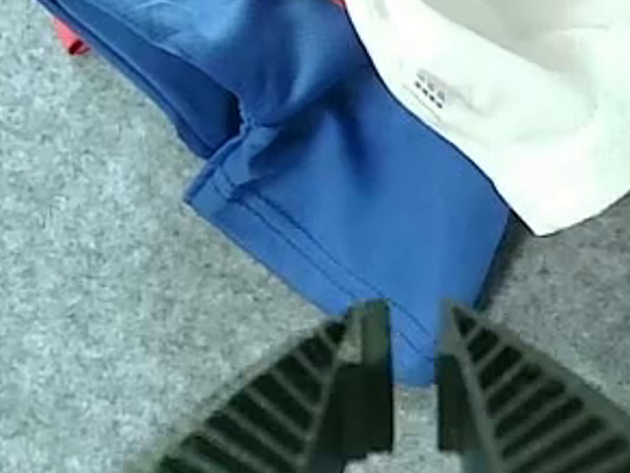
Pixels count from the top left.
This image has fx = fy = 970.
Work out how far the spot at pixel x=225, y=37 is from the camera's viewpoint. Use a full sentence.
Answer:
Looking through the camera, the spot at pixel x=225, y=37 is about 26.3 centimetres away.
Which of the spot at pixel x=542, y=117 or the spot at pixel x=33, y=353 is the shorter distance from the camera? Use a full sentence.
Answer:
Between the spot at pixel x=542, y=117 and the spot at pixel x=33, y=353, the one closer to the camera is the spot at pixel x=542, y=117.
Along the viewing direction, how far away is the blue shirt near x=279, y=115? Use a full sentence.
Answer:
The picture puts the blue shirt near x=279, y=115 at a depth of 28.3 centimetres.
So how far away from us is the spot at pixel x=579, y=122 in this picture? Use a full sentence.
Answer:
The distance from the camera to the spot at pixel x=579, y=122 is 22.2 centimetres.
Say whether the spot at pixel x=624, y=335 sits closer to the lens than the spot at pixel x=111, y=374 does. Return a boolean.
Answer:
true
What's the depth of the spot at pixel x=221, y=178 in this frame? Use a full sentence.
Answer:
In camera coordinates, the spot at pixel x=221, y=178 has a depth of 30.5 centimetres.
Can you estimate how far the spot at pixel x=221, y=178 is from the blue shirt near x=279, y=115? Use a full sentence.
Answer:
A string stretched from the blue shirt near x=279, y=115 to the spot at pixel x=221, y=178 would measure 3.3 centimetres.
What's the distance between the spot at pixel x=111, y=374 and the spot at pixel x=624, y=335? Use a full sentence.
Answer:
The distance from the spot at pixel x=111, y=374 to the spot at pixel x=624, y=335 is 16.8 centimetres.
